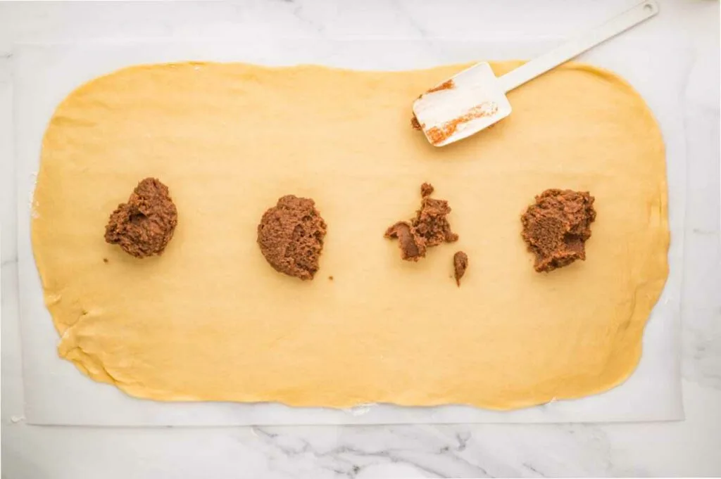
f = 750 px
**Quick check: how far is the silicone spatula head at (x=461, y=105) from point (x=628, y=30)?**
around 17.2 centimeters

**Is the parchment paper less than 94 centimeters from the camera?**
yes

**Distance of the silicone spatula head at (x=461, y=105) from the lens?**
around 66.8 centimeters

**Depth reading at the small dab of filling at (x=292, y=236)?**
around 65.3 centimeters

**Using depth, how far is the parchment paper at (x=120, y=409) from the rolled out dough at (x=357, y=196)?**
around 29.1 centimeters

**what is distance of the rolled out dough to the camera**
around 67.3 centimeters

